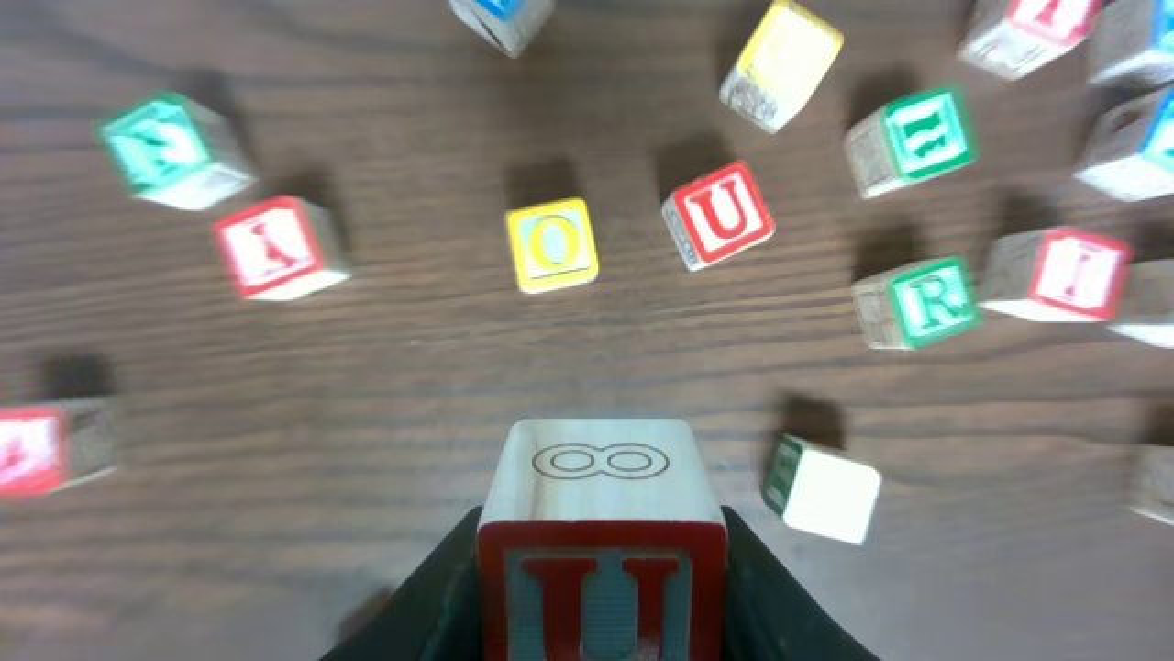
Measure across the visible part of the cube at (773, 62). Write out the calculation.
Real span ~ 3.1 cm
Edges: (745, 45), (816, 89)
Span in the image = sqrt((816 - 745)**2 + (89 - 45)**2) = 84 px
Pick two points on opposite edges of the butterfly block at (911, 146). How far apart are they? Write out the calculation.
Real span ~ 3.1 cm
Edges: (898, 101), (922, 180)
Span in the image = sqrt((922 - 898)**2 + (180 - 101)**2) = 83 px
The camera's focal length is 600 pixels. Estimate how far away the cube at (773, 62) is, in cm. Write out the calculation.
Distance = focal length * real span / span in the image = 600 * 3.1 / 84 = 22.1 cm
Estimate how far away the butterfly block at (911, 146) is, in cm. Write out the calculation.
Distance = focal length * real span / span in the image = 600 * 3.1 / 83 = 22.4 cm
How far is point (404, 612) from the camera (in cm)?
6.4
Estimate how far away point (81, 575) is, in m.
0.246
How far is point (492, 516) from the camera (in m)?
0.072
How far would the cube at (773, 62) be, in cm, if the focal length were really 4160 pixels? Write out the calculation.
Distance = focal length * real span / span in the image = 4160 * 3.1 / 84 = 153.5 cm
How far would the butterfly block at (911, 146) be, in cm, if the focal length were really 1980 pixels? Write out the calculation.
Distance = focal length * real span / span in the image = 1980 * 3.1 / 83 = 74.0 cm
